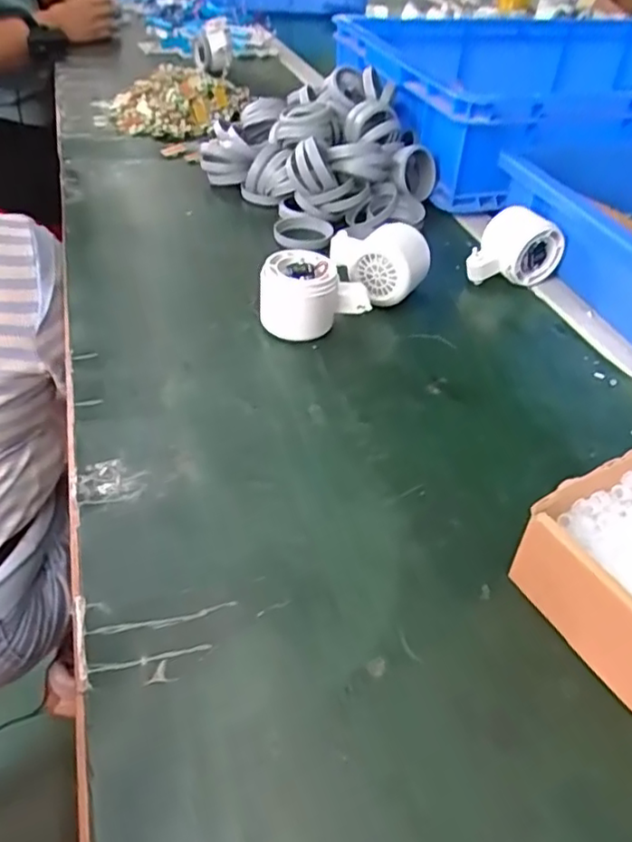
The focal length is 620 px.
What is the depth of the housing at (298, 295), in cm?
49.2
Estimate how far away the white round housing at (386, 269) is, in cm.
53.0
